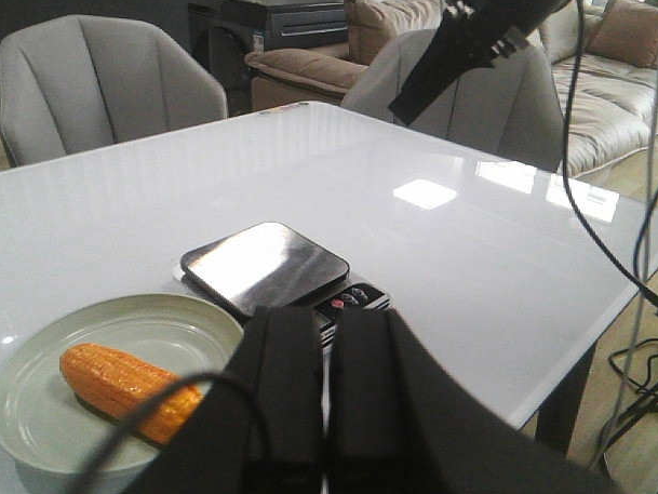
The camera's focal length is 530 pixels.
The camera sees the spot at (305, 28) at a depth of 214 cm.
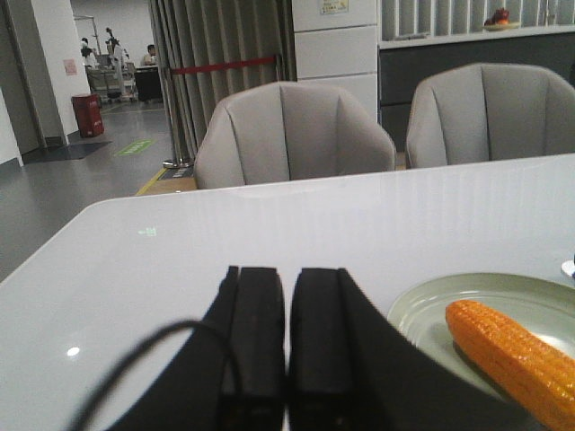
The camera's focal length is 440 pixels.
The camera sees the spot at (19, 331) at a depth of 48 cm.
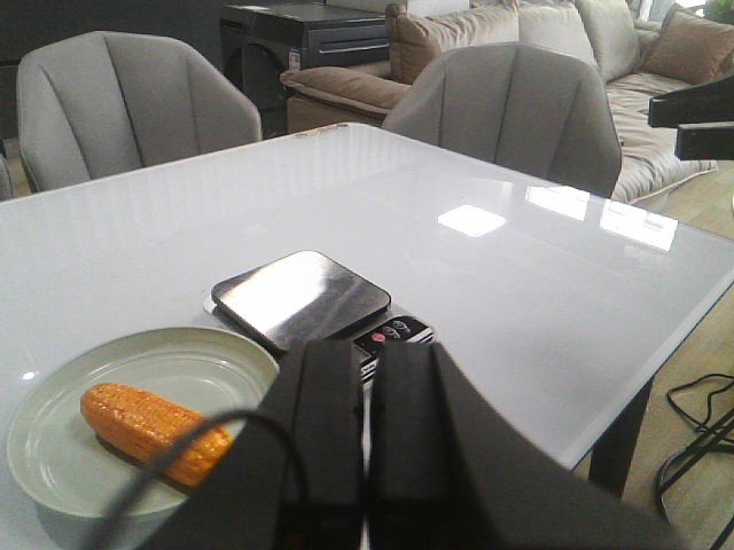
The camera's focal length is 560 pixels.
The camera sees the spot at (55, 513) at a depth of 38 cm.
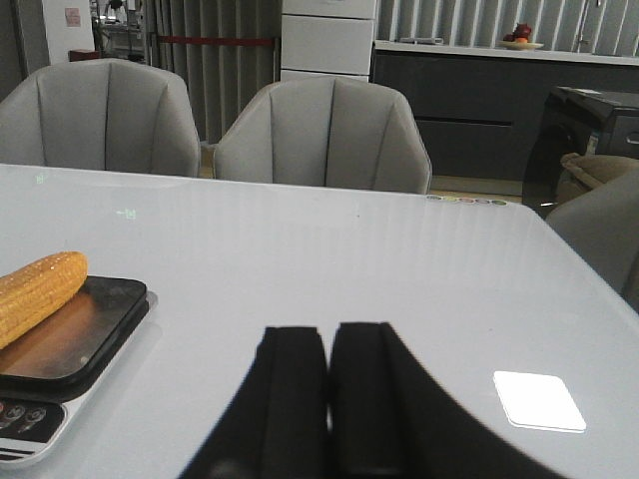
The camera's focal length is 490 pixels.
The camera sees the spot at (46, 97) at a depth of 114 cm.
